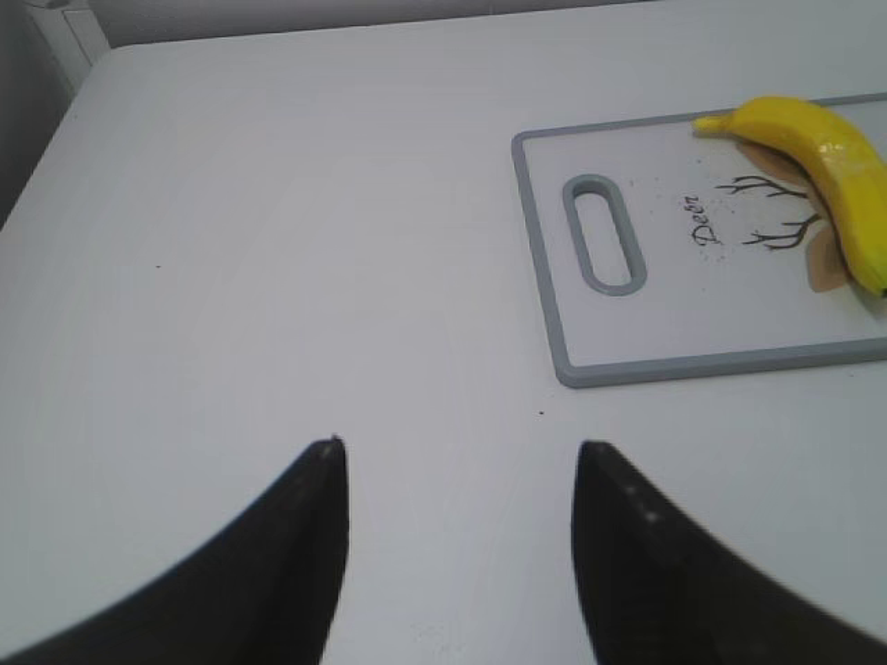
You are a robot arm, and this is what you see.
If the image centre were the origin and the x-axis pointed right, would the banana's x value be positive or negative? positive
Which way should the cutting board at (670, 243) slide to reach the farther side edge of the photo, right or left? left
